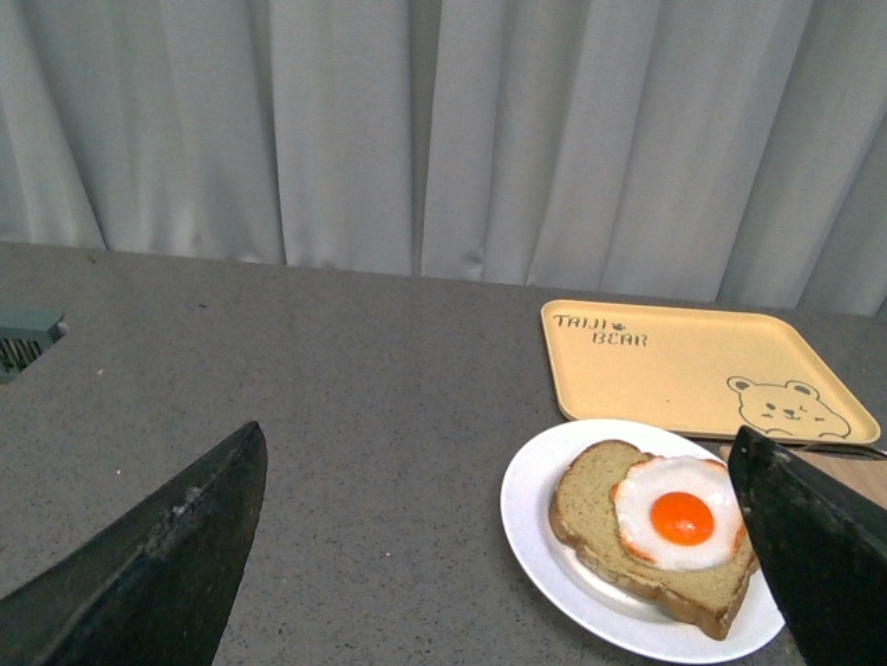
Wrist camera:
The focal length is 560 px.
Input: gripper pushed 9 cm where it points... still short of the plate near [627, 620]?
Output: Yep.
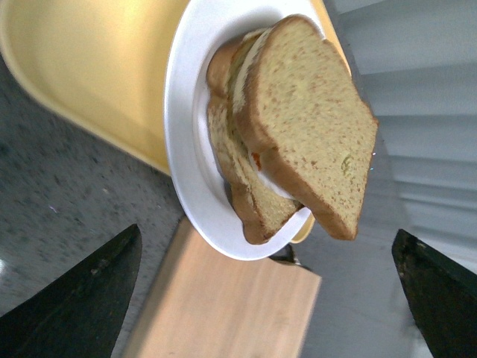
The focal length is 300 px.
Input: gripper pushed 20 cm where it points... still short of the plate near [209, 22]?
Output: Nope.
